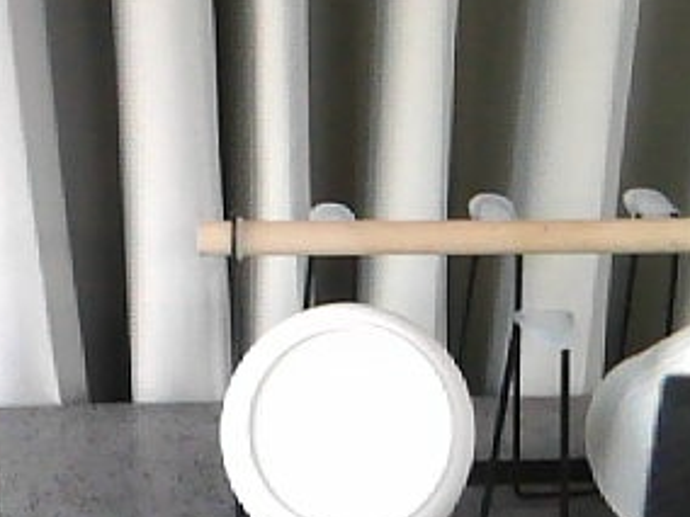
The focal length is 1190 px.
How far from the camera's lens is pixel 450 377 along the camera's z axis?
0.407 metres

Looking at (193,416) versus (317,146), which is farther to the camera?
(193,416)

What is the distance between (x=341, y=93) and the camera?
59.1 cm

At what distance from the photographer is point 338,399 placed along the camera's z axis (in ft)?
1.335

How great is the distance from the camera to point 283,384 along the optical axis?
40.9 cm

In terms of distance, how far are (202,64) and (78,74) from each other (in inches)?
2.72

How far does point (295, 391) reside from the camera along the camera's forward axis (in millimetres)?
409

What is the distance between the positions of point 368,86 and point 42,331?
0.702 ft

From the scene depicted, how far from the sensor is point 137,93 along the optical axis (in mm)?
569

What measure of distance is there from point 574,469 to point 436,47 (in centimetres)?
21.8

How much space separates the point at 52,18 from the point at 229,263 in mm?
153

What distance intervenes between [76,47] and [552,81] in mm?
235

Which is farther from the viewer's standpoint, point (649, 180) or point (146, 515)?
point (649, 180)

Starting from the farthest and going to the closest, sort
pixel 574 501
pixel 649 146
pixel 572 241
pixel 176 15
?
1. pixel 649 146
2. pixel 574 501
3. pixel 176 15
4. pixel 572 241

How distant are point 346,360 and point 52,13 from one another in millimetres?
261

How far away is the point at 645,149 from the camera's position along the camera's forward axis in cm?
63.5

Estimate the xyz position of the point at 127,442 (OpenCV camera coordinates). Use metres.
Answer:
(-0.112, 0.094, 0.623)

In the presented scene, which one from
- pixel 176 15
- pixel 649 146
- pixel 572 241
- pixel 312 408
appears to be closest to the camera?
pixel 312 408

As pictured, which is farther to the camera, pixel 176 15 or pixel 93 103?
pixel 93 103

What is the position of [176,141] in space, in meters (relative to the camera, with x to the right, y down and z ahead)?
(-0.082, -0.057, 0.579)

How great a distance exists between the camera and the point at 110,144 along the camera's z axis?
0.616 metres

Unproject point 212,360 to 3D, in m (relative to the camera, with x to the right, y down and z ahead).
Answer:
(-0.071, 0.054, 0.643)

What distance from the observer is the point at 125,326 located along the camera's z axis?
26.43 inches
